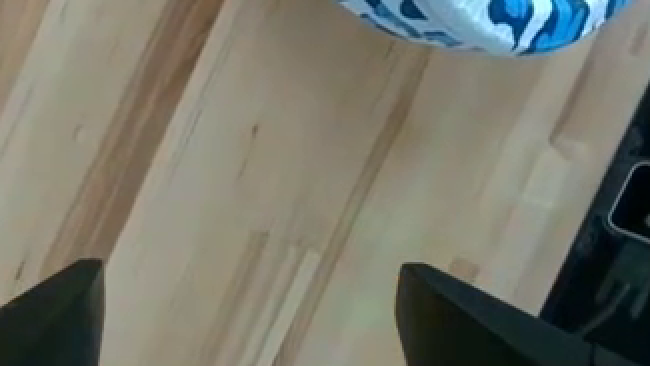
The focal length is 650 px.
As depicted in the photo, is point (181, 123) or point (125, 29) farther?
point (181, 123)

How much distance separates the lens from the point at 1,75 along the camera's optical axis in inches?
5.08

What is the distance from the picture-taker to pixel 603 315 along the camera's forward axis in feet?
1.371

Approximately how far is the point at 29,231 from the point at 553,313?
351mm

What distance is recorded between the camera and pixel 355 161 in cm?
23.1

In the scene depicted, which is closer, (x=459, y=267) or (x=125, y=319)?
(x=125, y=319)

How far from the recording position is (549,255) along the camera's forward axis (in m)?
0.395

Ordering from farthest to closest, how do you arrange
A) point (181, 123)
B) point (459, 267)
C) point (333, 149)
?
point (459, 267) → point (333, 149) → point (181, 123)

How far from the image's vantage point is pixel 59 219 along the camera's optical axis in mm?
150

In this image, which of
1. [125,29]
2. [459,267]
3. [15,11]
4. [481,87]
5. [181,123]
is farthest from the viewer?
[459,267]

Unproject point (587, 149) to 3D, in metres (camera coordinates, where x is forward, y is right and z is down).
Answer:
(0.382, 0.138, -0.018)

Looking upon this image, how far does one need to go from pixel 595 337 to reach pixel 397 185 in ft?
0.756

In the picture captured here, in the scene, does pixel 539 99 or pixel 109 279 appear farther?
pixel 539 99

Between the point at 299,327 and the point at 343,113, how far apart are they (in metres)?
0.080

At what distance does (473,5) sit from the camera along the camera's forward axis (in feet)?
0.448

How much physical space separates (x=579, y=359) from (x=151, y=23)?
0.118 metres

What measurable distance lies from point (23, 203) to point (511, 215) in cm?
25.4

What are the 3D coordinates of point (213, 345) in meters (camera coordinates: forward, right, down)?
(0.208, -0.037, 0.053)

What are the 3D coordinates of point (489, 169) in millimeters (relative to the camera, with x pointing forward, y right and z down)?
(306, 70, -6)

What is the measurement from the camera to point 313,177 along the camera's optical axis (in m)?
0.217

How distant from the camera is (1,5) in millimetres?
125

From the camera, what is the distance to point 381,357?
29.2 centimetres

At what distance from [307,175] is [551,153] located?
0.583 ft
